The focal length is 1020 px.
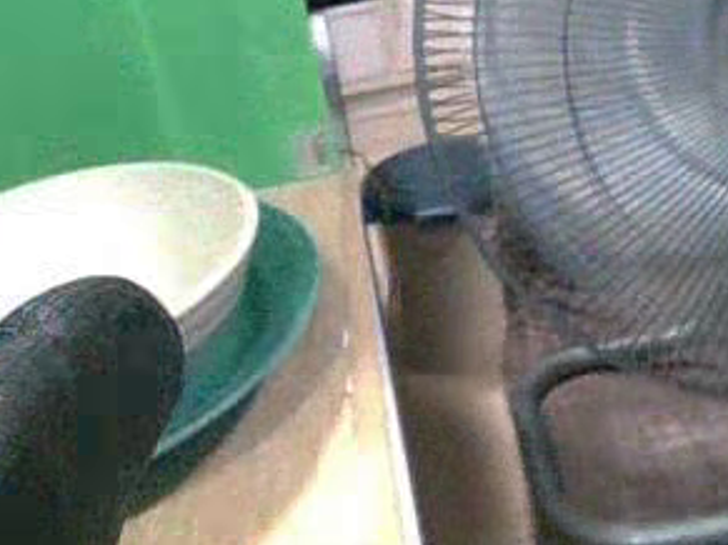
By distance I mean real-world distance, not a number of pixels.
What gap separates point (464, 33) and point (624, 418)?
27.8 centimetres

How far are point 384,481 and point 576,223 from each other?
12.03 inches

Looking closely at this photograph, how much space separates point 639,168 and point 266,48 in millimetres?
215

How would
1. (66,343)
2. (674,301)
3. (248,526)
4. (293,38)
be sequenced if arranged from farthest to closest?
(674,301), (293,38), (248,526), (66,343)

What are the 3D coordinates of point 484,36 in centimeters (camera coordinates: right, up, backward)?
(6.5, 12.7, -54.6)

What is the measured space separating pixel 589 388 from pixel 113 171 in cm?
39.8

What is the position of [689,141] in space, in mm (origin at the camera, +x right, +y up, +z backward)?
(177, 71, -547)

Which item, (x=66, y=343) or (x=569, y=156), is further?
(x=569, y=156)

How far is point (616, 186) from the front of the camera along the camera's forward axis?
56.7cm

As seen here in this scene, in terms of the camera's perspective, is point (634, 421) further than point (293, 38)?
Yes

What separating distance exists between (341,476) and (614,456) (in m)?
0.365

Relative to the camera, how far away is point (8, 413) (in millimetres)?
74

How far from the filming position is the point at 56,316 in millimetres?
87

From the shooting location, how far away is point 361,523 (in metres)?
0.304

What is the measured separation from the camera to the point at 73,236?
420 mm

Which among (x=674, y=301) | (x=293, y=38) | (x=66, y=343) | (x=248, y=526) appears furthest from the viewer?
(x=674, y=301)

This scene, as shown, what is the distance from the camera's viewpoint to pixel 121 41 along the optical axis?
504 mm

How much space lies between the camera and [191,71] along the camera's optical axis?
510 millimetres

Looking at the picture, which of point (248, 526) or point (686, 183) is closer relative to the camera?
point (248, 526)

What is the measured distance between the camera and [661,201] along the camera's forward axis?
56.5 cm

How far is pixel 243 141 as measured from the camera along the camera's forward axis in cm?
52.7

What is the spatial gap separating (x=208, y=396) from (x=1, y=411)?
10.69 inches

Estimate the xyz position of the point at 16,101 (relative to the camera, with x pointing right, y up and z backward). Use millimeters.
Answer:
(-175, 86, -520)
